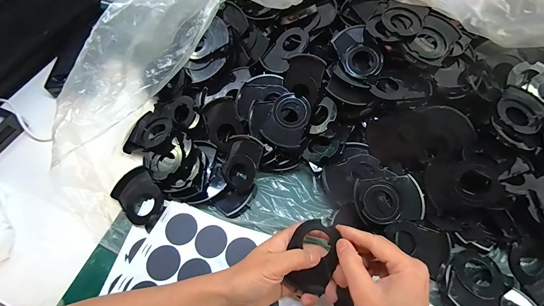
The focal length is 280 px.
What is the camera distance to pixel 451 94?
1.162ft

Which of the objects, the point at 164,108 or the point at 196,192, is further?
the point at 164,108

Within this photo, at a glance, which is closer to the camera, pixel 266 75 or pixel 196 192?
pixel 196 192

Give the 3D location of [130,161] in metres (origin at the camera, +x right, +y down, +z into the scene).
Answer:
(-0.213, 0.013, 0.419)

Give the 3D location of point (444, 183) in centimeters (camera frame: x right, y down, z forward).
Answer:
(21.1, 3.8, 34.0)

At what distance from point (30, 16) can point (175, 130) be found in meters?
0.330

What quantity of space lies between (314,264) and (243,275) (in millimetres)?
74

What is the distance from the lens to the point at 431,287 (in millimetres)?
328

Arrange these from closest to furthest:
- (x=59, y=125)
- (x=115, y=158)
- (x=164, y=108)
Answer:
(x=59, y=125), (x=115, y=158), (x=164, y=108)

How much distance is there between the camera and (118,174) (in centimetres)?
39.7

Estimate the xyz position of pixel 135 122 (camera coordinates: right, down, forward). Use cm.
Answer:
(-21.0, -4.7, 42.5)

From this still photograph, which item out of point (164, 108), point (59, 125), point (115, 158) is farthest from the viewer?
point (164, 108)

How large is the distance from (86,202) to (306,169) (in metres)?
0.296

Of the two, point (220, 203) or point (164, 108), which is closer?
point (220, 203)

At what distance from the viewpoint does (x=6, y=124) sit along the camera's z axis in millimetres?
411

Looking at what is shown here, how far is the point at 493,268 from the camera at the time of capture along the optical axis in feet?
1.072

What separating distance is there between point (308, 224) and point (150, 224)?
20.5cm

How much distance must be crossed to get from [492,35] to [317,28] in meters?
0.236

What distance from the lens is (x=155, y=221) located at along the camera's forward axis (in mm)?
361

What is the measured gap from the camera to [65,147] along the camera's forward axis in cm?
31.2

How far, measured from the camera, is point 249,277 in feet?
0.876

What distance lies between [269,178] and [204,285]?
0.551ft

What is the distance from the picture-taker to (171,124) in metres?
0.406
